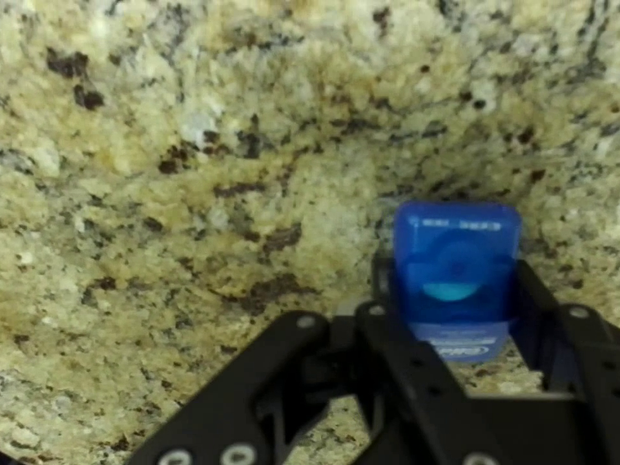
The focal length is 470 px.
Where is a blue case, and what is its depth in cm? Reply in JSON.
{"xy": [458, 258], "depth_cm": 14.7}
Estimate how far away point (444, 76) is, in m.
0.143
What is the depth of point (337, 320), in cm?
12.9
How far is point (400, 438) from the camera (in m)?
0.085
